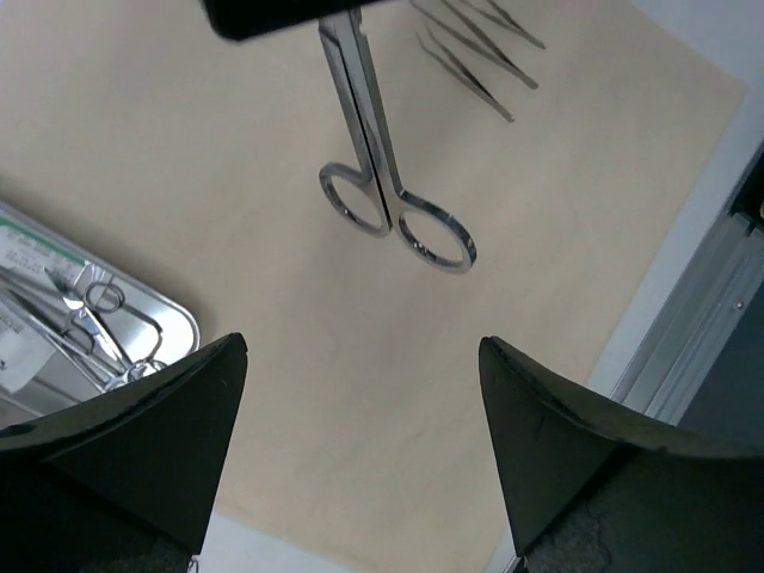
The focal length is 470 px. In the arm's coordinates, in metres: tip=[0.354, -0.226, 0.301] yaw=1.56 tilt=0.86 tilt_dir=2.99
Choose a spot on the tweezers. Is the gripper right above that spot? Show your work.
Tweezers: at (455, 68)
Spot straight below the gripper: (329, 297)
Error right in the picture: about 0.112 m
Error up in the picture: about 0.208 m
Picture right, in the arm's axes = (cos(yaw), sin(yaw)) = (cos(1.56), sin(1.56)) = (0.011, 1.000)
Picture up, in the arm's axes = (-sin(yaw), cos(yaw)) = (-1.000, 0.011)
Move = error right * picture right + error up * picture up = 0.112 * (0.011, 1.000) + 0.208 * (-1.000, 0.011) = (-0.207, 0.114) m
Target = tip + move = (0.354, -0.226) + (-0.207, 0.114) = (0.147, -0.112) m
Length of the move = sqrt((-0.207)^2 + 0.114^2) = 0.236 m
Lined up (within 0.02 m)? 0.236 >= 0.02, so no
